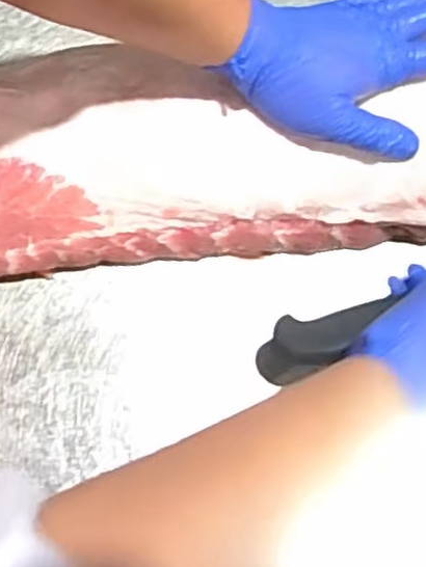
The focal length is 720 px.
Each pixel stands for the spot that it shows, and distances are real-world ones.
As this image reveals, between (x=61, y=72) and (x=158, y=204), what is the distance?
10.5 cm

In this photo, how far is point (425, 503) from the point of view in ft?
1.432

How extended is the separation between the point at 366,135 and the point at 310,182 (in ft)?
0.150

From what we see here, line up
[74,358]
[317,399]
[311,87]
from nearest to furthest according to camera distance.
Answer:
[317,399] < [311,87] < [74,358]

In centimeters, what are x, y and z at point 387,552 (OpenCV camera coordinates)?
(10.1, 15.5, 42.8)

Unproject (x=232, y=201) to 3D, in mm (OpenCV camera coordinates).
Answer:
(12, -51, 441)

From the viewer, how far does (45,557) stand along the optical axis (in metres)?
0.261

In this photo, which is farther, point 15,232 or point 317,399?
point 15,232

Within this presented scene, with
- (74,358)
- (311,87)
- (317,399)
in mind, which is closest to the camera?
(317,399)

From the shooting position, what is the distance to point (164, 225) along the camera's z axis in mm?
448

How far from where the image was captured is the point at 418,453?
17.44 inches

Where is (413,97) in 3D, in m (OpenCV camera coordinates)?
(0.124, -0.116, 0.437)

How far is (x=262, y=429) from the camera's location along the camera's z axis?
0.330 meters

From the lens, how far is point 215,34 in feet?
1.255

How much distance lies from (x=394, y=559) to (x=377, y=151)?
238mm

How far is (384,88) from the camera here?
43.2cm

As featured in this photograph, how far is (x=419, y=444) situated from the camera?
444mm

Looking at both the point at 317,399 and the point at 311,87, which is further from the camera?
the point at 311,87

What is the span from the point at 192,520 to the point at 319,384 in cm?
9.1

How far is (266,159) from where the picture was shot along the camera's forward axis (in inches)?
17.24

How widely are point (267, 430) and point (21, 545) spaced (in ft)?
0.379

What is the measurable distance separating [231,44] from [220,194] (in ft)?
0.305
